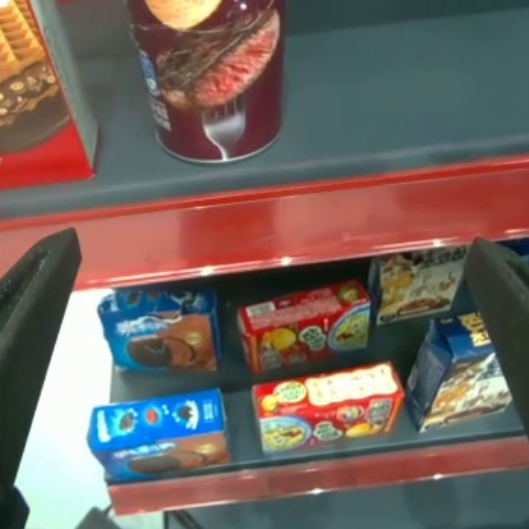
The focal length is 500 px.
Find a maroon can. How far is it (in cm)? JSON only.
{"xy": [210, 40], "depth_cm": 19.2}
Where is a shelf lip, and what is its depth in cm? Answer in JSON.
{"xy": [392, 468], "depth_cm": 51.3}
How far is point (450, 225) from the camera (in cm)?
24.0
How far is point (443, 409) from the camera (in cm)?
48.4
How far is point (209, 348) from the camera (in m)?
0.557
